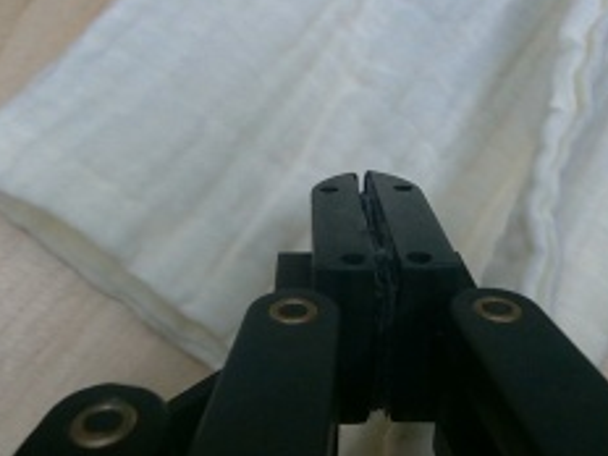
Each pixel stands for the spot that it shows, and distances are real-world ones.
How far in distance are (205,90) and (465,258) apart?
7.2cm

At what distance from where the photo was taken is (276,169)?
13.3 centimetres

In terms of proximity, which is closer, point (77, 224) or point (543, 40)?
point (77, 224)

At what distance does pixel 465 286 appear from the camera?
0.08m

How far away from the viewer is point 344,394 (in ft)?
0.27

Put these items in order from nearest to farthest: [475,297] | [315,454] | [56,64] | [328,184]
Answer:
[315,454]
[475,297]
[328,184]
[56,64]

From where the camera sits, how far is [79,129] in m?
0.13

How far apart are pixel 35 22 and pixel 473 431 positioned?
13.4 centimetres

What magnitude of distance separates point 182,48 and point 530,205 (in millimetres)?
92

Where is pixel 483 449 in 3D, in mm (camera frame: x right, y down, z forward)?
(22, 28, 70)

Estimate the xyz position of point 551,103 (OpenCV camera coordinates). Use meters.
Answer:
(0.064, -0.032, 0.144)

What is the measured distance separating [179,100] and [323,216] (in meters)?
0.06

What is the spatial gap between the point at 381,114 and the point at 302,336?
82 millimetres

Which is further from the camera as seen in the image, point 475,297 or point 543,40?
point 543,40

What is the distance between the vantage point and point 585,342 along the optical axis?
0.410ft

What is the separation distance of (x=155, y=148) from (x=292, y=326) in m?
0.07

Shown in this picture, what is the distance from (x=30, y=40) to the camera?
138mm

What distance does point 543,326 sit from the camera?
71 mm

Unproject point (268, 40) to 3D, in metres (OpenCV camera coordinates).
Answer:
(-0.009, -0.047, 0.143)

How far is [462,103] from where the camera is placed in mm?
142

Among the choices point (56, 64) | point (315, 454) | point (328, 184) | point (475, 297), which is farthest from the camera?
point (56, 64)

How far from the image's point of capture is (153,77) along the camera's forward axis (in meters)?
0.14
